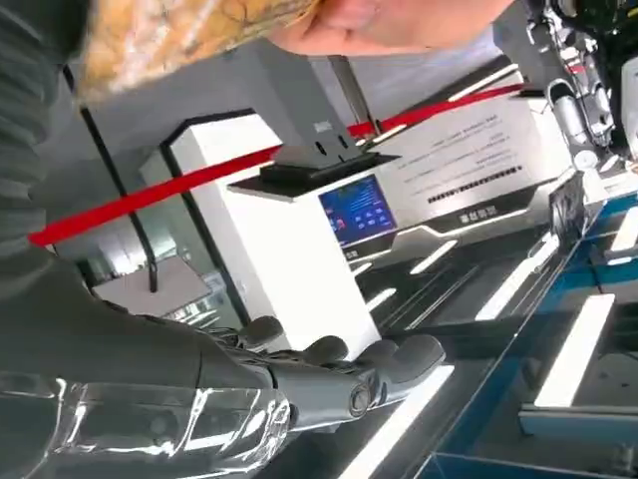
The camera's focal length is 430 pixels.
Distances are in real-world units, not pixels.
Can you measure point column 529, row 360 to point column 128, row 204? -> 2.88 m
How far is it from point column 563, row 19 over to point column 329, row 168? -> 1.10 m
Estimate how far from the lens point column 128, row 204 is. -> 1.27 m
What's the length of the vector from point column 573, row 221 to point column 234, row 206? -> 3.59 m
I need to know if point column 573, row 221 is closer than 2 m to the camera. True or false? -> false
